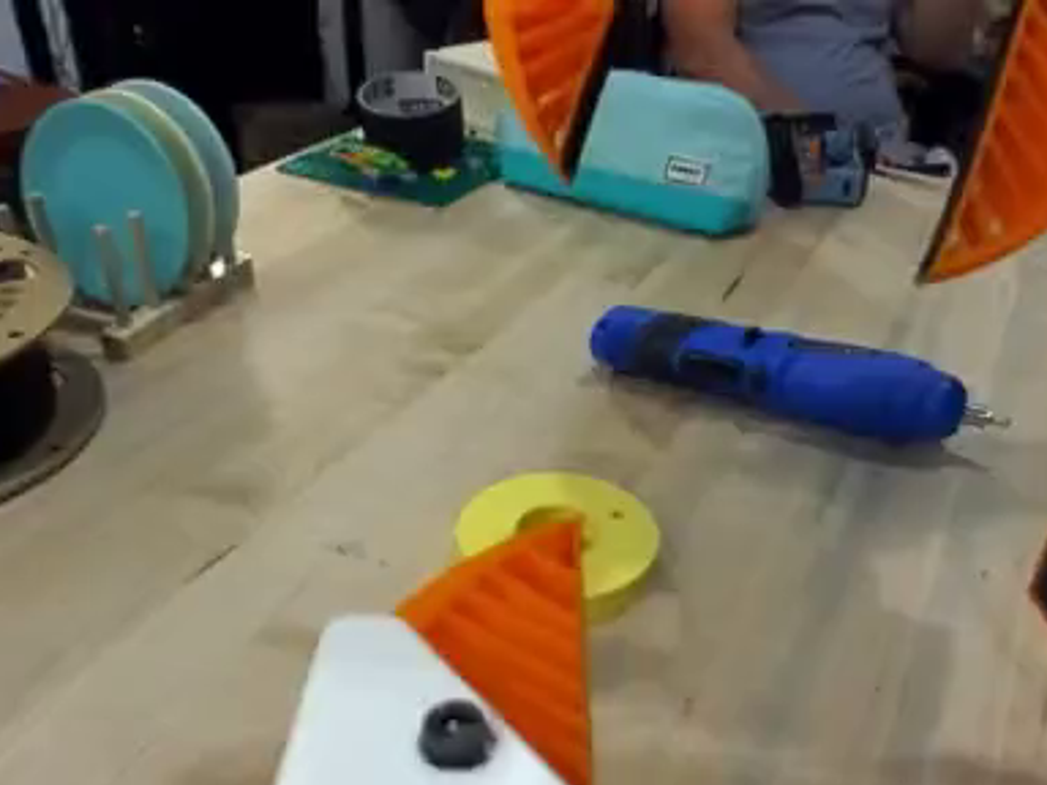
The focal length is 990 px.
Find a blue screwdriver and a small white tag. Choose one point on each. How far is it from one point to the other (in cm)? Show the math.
Blue screwdriver: at (854, 391), depth: about 51.4 cm
Small white tag: at (685, 173), depth: about 74.8 cm
Difference across the image: about 20.1 cm
Depth difference = 74.8 - 51.4 = 23.4 cm
Distance = sqrt(difference across the image^2 + depth difference^2) = sqrt(20.1^2 + 23.4^2) = 30.8 cm
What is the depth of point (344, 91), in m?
2.616
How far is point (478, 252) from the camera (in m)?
0.715
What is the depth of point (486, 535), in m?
0.426
